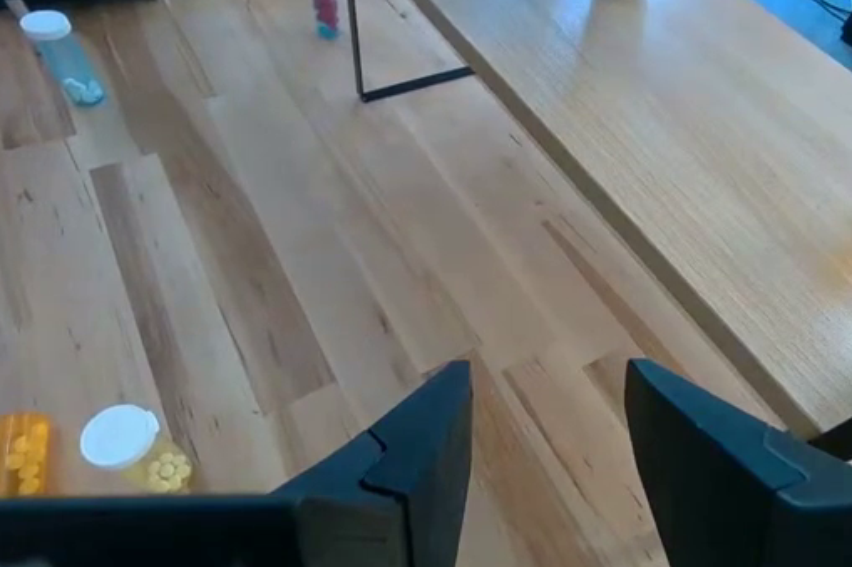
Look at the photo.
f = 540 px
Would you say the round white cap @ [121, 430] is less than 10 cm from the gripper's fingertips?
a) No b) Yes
a
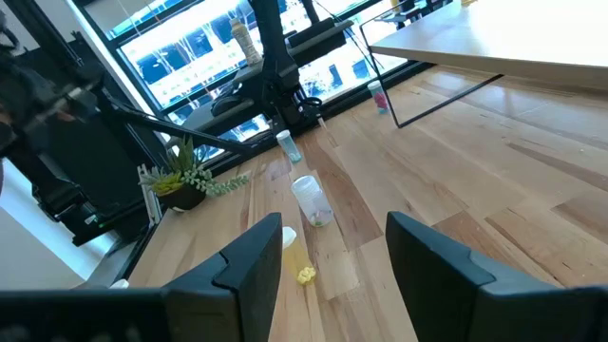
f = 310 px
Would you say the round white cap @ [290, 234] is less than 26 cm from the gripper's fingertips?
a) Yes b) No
a
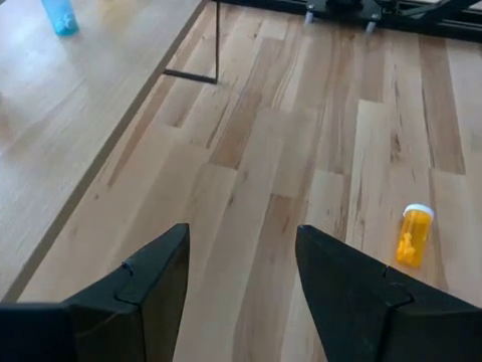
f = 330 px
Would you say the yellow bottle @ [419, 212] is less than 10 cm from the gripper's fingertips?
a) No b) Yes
a
